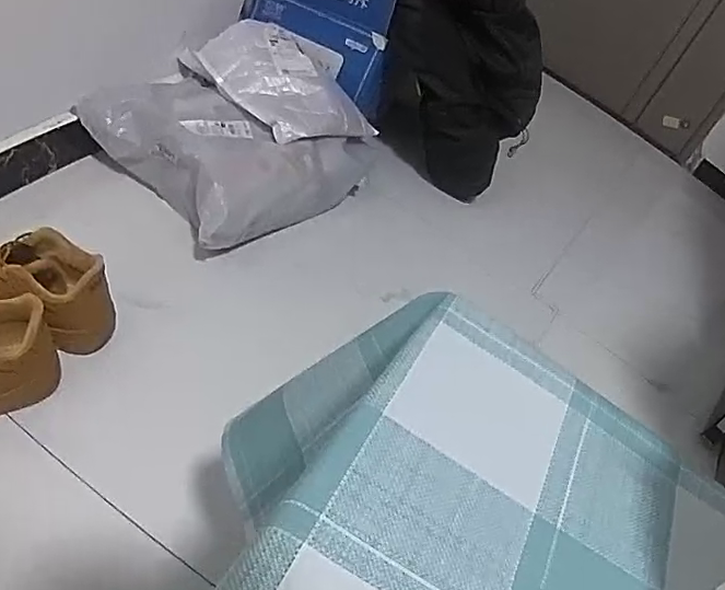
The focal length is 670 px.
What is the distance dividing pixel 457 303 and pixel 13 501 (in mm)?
518

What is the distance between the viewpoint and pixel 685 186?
2.097 meters

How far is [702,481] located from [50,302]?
0.653 m

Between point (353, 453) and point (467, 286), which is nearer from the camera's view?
point (353, 453)

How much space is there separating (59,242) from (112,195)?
10.80 inches

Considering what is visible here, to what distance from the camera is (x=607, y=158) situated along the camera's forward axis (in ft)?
6.384

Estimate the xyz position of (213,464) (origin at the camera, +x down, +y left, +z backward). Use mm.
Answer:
(181, 167, -720)

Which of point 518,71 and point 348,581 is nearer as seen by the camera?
point 348,581

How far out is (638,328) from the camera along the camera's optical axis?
1266mm

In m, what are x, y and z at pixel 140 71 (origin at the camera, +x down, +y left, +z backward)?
(-0.397, 0.375, -1.071)

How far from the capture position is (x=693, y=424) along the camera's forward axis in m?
1.102

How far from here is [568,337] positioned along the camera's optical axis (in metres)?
1.141

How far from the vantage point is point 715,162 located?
2.215m

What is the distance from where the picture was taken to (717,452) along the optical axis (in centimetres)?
105.9

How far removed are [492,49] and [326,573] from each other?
3.753 ft

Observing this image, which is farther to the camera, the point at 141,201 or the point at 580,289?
the point at 580,289

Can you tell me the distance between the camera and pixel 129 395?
0.748 meters
